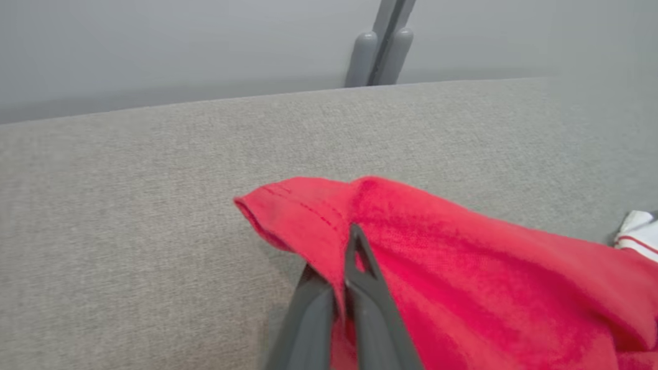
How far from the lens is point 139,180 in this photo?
0.669 feet

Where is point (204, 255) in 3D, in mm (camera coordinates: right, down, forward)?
(-73, 41, 181)

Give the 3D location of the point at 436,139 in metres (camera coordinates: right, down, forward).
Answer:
(0.094, -0.040, 0.264)

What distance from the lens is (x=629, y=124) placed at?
344 millimetres

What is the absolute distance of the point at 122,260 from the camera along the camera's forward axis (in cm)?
17.4

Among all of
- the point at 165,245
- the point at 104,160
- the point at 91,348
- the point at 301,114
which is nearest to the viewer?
the point at 91,348

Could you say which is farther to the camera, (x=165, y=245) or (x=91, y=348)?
(x=165, y=245)

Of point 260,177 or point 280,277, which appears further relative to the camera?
point 260,177

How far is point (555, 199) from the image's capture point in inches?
9.81

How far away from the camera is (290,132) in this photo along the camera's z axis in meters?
0.246

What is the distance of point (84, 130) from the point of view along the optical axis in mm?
225

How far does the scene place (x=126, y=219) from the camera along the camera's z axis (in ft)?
0.615

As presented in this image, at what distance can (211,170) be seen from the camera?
21.6cm

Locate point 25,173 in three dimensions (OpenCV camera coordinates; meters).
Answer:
(-0.193, -0.008, 0.198)

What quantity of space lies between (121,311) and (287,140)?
0.151 m

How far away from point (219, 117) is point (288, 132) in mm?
54

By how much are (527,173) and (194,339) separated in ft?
0.928

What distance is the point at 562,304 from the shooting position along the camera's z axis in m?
0.156

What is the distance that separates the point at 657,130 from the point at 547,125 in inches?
7.66

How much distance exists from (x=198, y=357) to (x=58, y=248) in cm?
10.2

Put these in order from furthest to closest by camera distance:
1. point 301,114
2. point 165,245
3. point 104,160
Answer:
point 301,114 > point 104,160 > point 165,245

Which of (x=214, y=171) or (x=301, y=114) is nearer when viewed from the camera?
(x=214, y=171)
